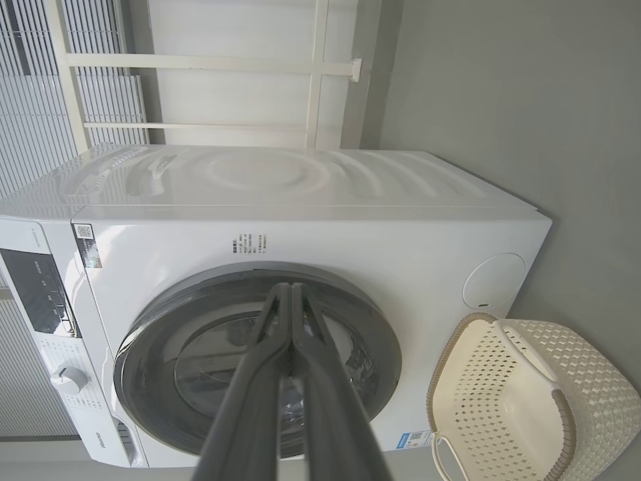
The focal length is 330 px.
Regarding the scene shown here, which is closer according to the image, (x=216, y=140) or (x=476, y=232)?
(x=476, y=232)

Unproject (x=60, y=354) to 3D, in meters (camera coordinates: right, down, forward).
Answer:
(-0.427, 0.186, 0.474)

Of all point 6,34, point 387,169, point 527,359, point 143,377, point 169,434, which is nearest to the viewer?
point 527,359

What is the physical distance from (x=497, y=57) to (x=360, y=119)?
23.26 inches

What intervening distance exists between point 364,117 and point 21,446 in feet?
10.358

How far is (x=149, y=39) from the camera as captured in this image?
46.66 inches

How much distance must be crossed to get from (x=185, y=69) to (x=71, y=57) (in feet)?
1.274

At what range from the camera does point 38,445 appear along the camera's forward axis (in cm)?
202.8

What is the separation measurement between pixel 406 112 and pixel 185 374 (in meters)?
0.953

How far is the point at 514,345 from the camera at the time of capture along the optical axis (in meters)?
0.438

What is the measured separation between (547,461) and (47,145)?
1919 mm

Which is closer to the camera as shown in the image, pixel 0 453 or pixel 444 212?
pixel 444 212

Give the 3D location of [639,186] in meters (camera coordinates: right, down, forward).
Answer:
(0.397, -0.067, 0.445)

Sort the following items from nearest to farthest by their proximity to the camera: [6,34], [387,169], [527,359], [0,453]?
1. [527,359]
2. [387,169]
3. [6,34]
4. [0,453]

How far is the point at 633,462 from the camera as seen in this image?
419 millimetres

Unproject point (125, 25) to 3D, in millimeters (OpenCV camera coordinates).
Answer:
(-706, -784, 1149)

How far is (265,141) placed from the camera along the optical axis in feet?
4.707

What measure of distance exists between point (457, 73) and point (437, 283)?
0.546 m

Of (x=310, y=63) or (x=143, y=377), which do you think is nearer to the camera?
(x=143, y=377)

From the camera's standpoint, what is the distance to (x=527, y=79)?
0.621 metres

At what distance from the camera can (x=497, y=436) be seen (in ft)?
1.997

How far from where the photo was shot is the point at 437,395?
0.633 m

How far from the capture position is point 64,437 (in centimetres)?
211.4
